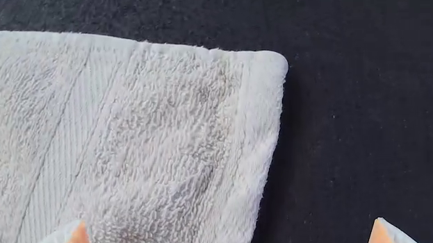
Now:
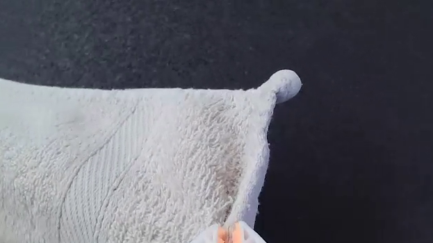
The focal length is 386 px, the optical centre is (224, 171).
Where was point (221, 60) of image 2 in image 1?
[157, 11]
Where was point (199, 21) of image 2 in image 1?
out of view
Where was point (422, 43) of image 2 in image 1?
out of view
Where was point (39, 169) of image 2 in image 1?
out of view
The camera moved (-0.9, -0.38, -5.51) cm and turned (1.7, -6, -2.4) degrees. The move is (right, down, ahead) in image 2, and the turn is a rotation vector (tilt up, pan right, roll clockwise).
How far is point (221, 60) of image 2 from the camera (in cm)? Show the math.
In image 1: (157, 11)
Lens distortion: too large to triangulate
Estimated depth ≈ 22.1 cm
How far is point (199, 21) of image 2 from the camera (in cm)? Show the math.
In image 1: out of view, so can't triangulate
Estimated depth ≈ 23.4 cm
